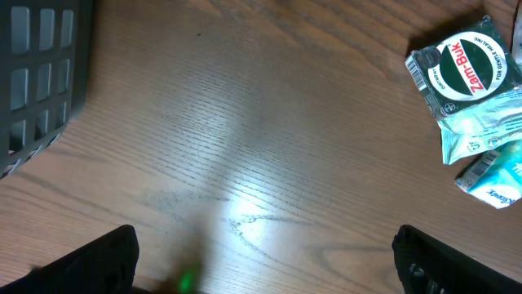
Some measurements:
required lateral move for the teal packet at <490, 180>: Right
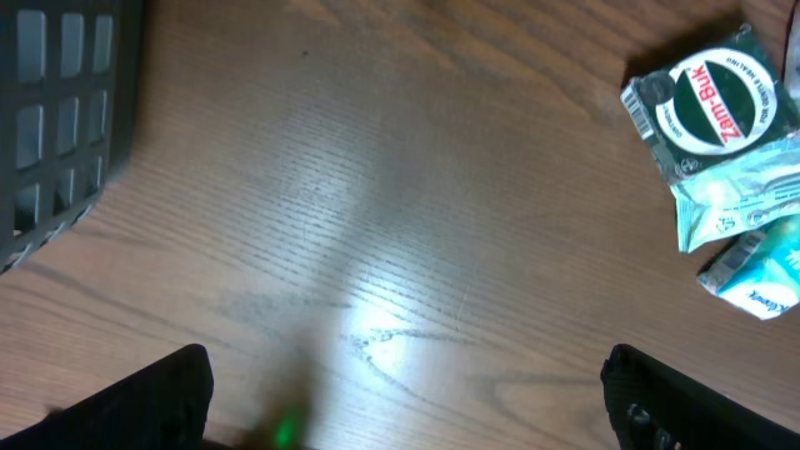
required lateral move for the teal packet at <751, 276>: Right
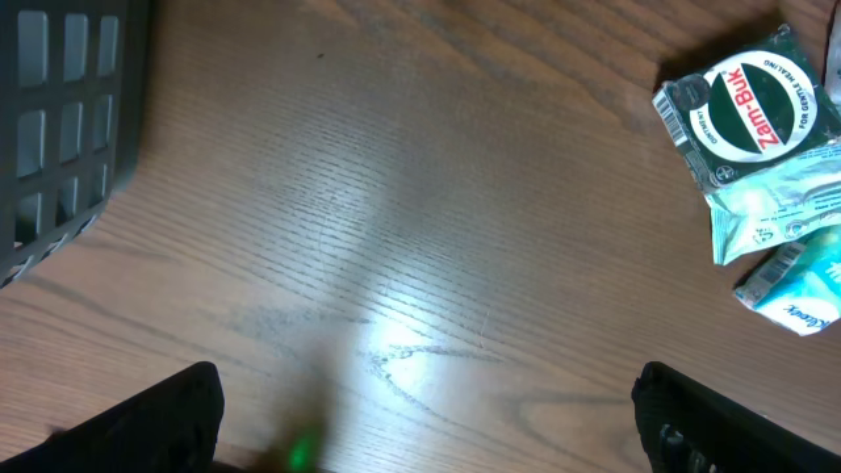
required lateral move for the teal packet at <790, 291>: Right
